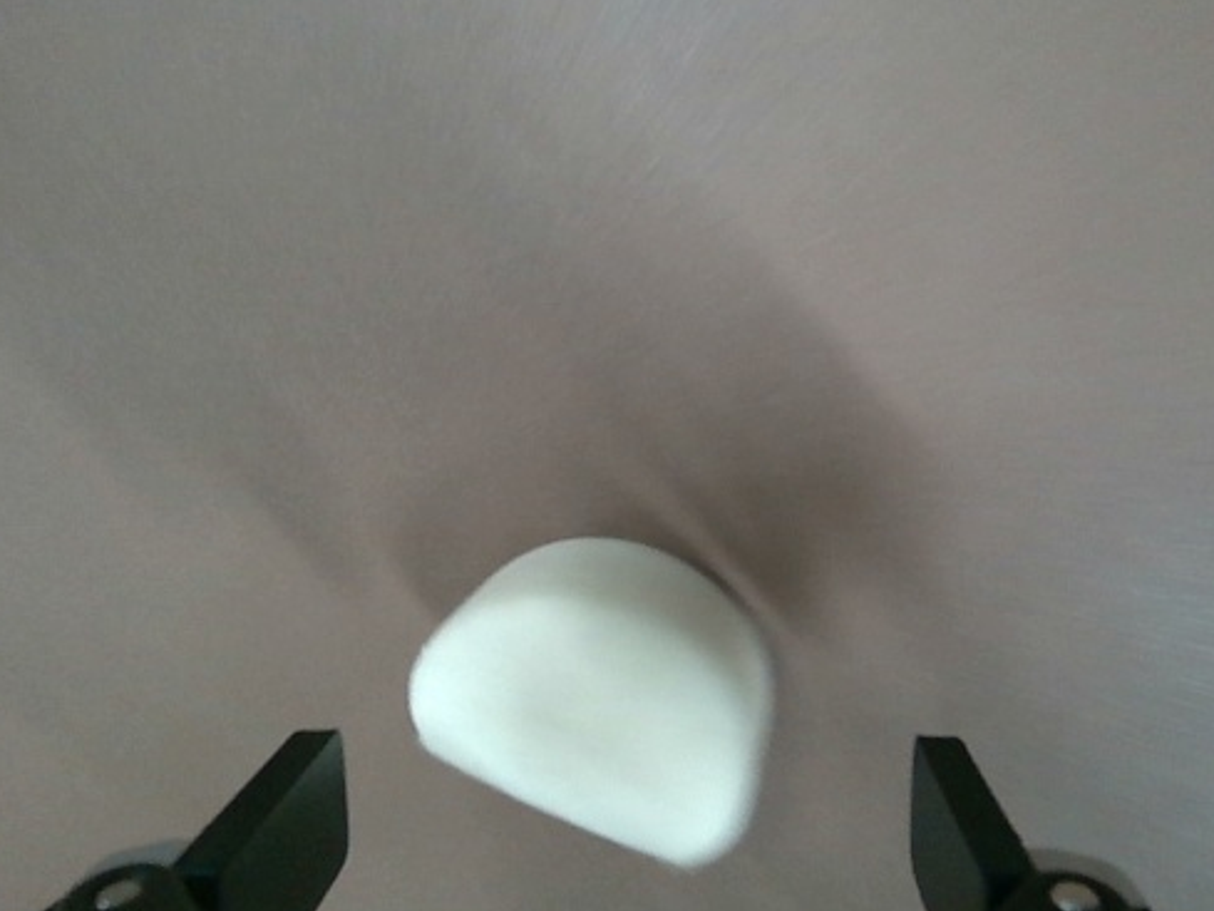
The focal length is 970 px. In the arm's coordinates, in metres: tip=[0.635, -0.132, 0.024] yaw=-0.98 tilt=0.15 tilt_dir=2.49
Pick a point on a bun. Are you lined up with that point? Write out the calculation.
Bun: pixel (599, 696)
Going straight down, the gripper lands at: (627, 791)
Gap right in the image ≈ -0.002 m
Gap up in the image ≈ 0.020 m
Image right, in the arm's axes = (cos(yaw), sin(yaw)) = (cos(-0.98), sin(-0.98)) = (0.557, -0.830)
Image up, in the arm's axes = (-sin(yaw), cos(yaw)) = (0.830, 0.557)
Move = gap right × image right + gap up × image up = -0.002 × (0.557, -0.830) + 0.020 × (0.830, 0.557) = (0.015, 0.013) m
Goal = tip + move = (0.635, -0.132) + (0.015, 0.013) = (0.650, -0.119) m
Length of the move = √(0.015² + 0.013²) = 0.01985 m
Lined up (within 0.02 m)? 0.01985 < 0.02, so yes
